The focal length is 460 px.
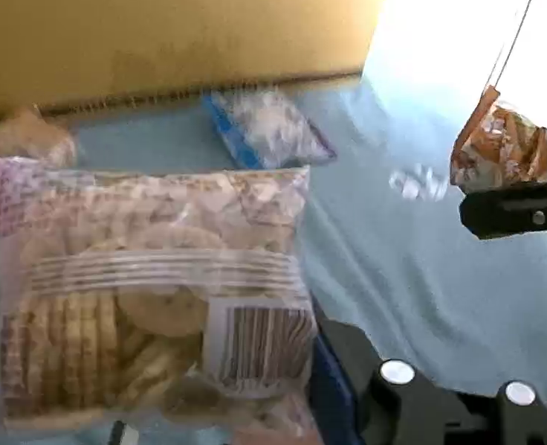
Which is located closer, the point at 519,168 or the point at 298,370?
the point at 298,370

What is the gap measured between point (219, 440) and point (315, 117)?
23.1cm

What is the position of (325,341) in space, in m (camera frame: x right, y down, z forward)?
(0.012, 0.025, 0.096)

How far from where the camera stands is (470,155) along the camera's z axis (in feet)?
0.616

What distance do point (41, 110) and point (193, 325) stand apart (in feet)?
0.722

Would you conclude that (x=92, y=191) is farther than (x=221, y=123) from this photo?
No

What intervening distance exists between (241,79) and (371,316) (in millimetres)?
180

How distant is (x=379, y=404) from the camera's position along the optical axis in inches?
3.15

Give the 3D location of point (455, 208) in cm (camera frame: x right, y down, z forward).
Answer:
(12.7, -0.6, 29.9)

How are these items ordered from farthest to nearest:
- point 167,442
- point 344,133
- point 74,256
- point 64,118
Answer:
point 344,133
point 64,118
point 167,442
point 74,256

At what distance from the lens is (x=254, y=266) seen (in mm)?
99

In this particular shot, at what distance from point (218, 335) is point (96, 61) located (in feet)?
0.693

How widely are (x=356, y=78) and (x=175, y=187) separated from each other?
0.296 meters

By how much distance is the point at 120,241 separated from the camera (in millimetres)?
92

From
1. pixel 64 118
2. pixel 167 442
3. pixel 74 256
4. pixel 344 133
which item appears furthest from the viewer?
pixel 344 133

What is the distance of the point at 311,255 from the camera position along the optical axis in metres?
0.247

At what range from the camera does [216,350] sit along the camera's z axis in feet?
0.296

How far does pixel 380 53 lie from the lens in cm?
41.5

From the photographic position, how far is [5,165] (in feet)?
0.299

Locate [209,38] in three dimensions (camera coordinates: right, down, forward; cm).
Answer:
(-3.6, -11.4, 26.7)

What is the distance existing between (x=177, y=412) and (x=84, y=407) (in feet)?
0.061

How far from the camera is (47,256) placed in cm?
8.6
